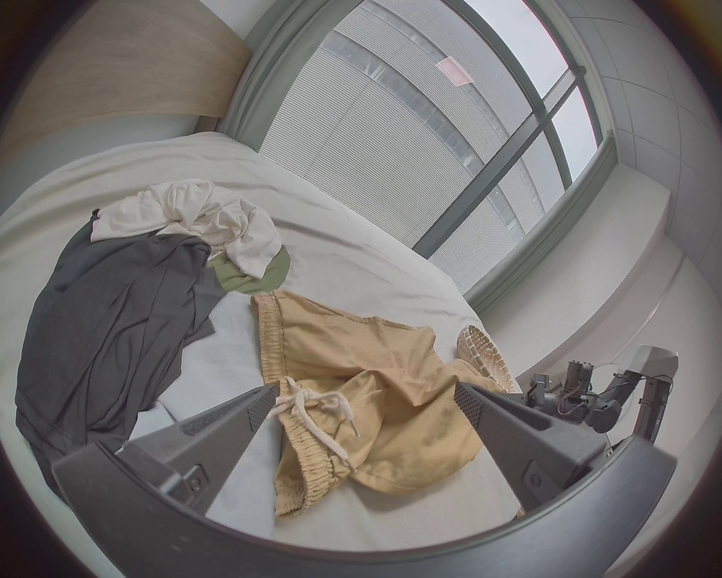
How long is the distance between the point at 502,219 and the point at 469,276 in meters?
0.593

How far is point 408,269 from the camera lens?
0.915 m

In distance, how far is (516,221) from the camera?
1.382 meters

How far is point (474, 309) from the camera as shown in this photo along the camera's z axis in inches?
72.06

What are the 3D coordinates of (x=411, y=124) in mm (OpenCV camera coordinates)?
(319, -1022, 961)

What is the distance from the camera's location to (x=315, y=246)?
1.644 feet

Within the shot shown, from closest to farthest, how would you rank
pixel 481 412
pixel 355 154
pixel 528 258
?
pixel 481 412 → pixel 355 154 → pixel 528 258

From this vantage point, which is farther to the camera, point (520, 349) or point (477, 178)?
point (520, 349)

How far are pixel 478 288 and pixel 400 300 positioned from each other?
1.500 metres

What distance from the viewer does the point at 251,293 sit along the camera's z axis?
266 millimetres

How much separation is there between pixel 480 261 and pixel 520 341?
905 millimetres

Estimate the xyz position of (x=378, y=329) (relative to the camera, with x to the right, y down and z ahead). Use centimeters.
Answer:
(3.9, 8.6, 40.8)

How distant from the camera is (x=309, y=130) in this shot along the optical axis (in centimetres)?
90.5

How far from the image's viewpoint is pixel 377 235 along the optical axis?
3.330 ft

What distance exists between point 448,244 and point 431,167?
61.2 cm

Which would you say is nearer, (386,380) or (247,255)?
(386,380)

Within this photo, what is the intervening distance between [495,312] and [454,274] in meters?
0.722

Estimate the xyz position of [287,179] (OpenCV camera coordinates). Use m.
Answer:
(-0.328, -0.498, 0.780)

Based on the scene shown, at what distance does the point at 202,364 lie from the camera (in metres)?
0.152

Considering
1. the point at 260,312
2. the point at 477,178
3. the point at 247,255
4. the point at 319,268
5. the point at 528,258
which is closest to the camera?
the point at 260,312

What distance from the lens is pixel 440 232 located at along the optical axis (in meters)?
1.397

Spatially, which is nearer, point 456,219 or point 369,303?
point 369,303
